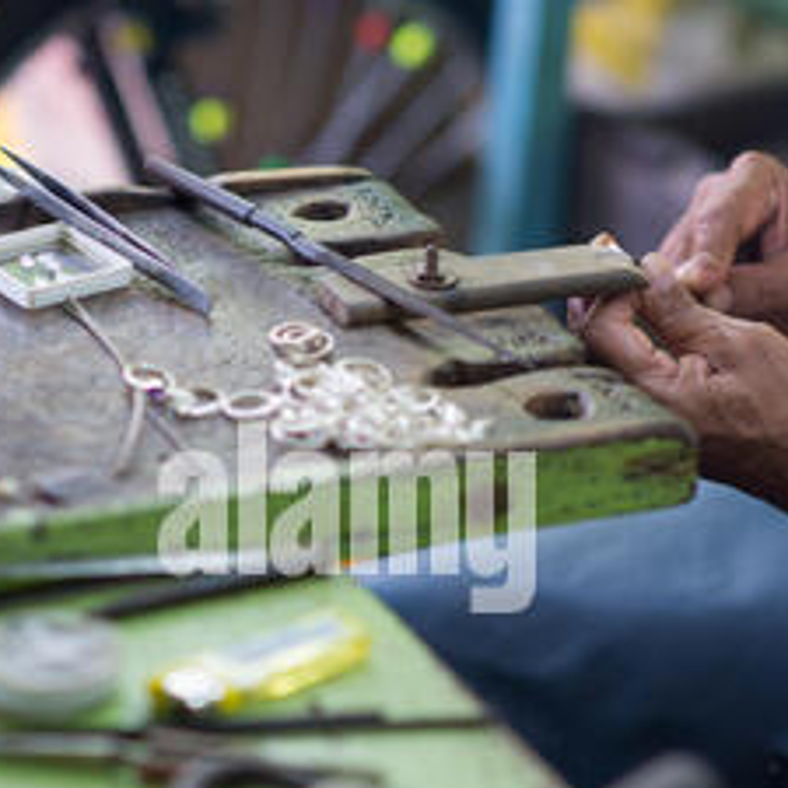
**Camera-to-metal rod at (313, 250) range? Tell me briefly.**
Its depth is about 117 cm.

